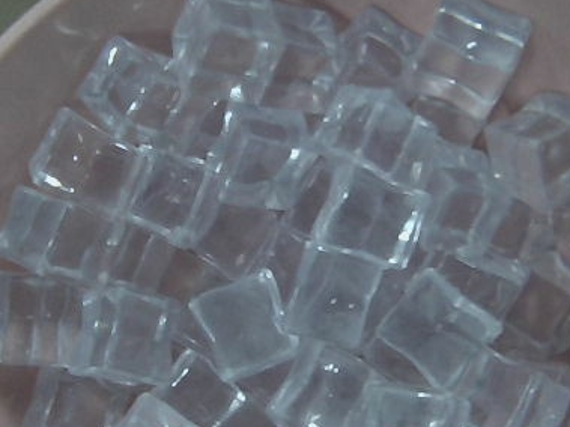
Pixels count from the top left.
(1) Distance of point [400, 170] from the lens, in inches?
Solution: 7.3 in
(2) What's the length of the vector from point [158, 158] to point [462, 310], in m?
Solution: 0.088 m
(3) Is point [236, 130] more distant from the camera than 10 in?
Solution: no
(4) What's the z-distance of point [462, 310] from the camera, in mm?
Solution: 180 mm
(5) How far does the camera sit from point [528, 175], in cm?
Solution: 18.3 cm
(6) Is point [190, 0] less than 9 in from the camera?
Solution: yes
